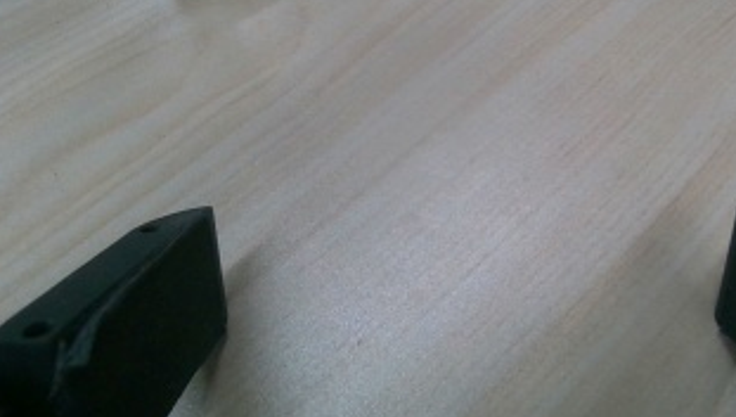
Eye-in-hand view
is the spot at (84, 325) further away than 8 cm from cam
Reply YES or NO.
NO
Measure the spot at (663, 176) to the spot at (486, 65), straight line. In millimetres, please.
49
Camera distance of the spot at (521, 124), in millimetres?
115
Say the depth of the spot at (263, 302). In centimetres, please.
10.4
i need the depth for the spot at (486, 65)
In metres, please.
0.123
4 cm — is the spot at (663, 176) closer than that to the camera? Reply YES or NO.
NO
